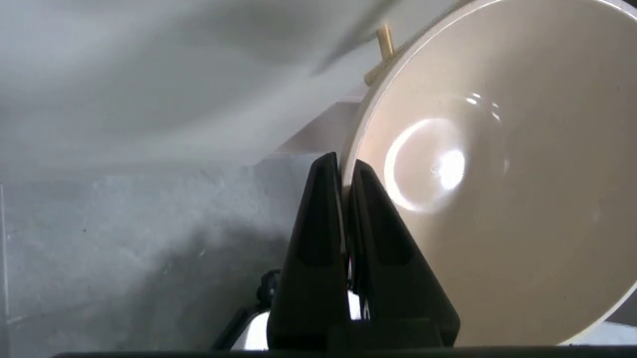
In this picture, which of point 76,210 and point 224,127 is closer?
point 224,127

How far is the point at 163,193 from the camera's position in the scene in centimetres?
69.1

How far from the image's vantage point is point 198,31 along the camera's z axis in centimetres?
20.4

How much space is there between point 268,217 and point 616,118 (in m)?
0.698

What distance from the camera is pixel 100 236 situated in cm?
62.8

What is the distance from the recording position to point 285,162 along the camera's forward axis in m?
0.832

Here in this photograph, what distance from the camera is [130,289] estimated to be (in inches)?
25.08

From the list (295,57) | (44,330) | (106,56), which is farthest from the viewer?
(44,330)

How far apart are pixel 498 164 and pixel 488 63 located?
56 millimetres

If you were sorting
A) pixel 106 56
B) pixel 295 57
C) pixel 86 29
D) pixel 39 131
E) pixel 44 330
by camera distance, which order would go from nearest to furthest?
pixel 86 29
pixel 106 56
pixel 295 57
pixel 39 131
pixel 44 330

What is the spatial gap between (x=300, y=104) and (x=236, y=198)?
0.436m

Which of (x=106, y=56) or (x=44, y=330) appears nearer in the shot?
(x=106, y=56)

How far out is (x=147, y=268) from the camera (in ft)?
2.151

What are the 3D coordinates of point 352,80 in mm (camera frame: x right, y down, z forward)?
(37, -105, 334)

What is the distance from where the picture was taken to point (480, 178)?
0.568 feet

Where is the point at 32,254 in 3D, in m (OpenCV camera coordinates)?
(-0.511, 0.131, 0.577)

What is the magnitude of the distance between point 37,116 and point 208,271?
0.497 m

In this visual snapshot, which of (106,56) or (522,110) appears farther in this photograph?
(106,56)

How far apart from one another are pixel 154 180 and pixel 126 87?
1.562ft

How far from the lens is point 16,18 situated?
0.542 feet

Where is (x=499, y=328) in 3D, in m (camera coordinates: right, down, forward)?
(0.081, 0.065, 0.142)

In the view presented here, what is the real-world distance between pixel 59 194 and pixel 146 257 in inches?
7.77

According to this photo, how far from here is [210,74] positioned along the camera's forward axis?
263 millimetres
